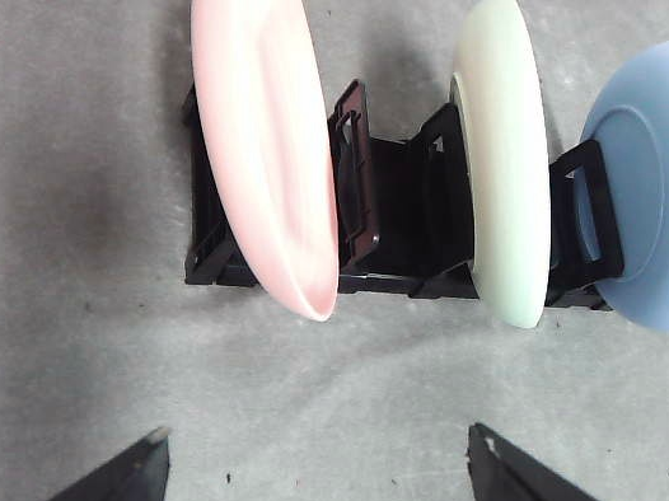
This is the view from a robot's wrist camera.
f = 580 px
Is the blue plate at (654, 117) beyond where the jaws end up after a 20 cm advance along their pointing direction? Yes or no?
yes
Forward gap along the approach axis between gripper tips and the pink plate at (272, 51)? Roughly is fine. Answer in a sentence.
The pink plate at (272, 51) lies ahead of the gripper tips, along the gripper axis, by 10 in.
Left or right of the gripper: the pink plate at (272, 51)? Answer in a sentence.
Aligning the TCP with the pink plate at (272, 51) requires a shift to the left.
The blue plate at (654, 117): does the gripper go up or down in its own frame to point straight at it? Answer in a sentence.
In the end effector's frame, the vertical direction toward the blue plate at (654, 117) is up.
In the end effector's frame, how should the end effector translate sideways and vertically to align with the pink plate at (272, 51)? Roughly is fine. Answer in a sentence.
To center the pink plate at (272, 51) on the tool axis, the gripper moves 1 in left and 4 in up.
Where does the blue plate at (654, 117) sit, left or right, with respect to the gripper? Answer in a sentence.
With respect to the fingers, the blue plate at (654, 117) is located on the right.
